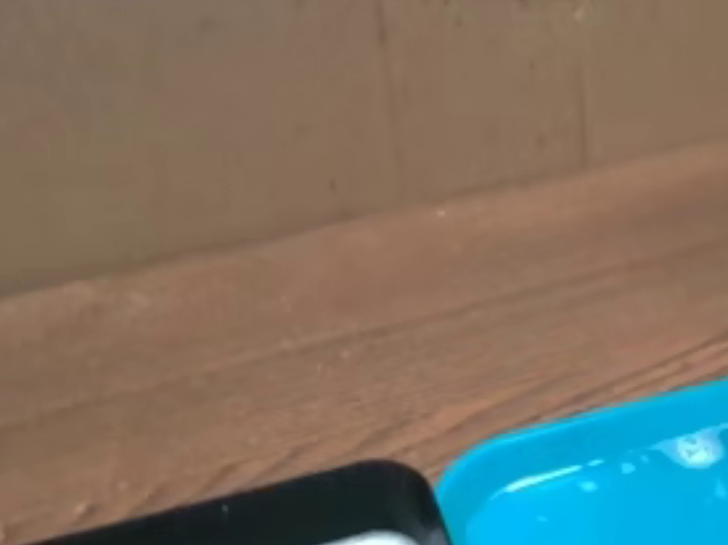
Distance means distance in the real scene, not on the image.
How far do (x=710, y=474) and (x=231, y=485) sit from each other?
20.5 centimetres

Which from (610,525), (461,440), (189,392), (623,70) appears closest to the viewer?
(610,525)

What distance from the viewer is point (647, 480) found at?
337 mm

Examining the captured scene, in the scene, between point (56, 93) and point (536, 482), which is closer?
point (536, 482)

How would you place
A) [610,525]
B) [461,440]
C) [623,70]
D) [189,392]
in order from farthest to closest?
[623,70] > [189,392] > [461,440] > [610,525]

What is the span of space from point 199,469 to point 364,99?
30.3cm

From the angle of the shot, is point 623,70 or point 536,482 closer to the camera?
point 536,482

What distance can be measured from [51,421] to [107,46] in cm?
24.2

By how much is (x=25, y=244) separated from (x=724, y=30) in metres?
0.53

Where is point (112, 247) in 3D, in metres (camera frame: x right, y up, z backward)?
(-0.171, 0.017, -0.610)

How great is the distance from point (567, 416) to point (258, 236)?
30.6 cm

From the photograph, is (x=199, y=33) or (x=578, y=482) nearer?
(x=578, y=482)

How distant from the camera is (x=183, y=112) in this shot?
0.58 m

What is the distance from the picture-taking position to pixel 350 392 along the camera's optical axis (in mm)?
436

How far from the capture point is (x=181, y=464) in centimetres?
40.6

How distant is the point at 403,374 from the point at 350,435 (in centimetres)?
5.2

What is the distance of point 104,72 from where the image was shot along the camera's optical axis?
56.5cm

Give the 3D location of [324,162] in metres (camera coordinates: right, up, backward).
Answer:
(-0.027, 0.077, -0.616)

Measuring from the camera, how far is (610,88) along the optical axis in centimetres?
63.7

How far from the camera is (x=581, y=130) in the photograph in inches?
25.42

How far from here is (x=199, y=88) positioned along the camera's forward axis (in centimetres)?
58.0

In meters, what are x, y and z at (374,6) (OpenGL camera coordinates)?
(0.008, 0.178, -0.582)

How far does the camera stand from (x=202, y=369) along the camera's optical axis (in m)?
0.48
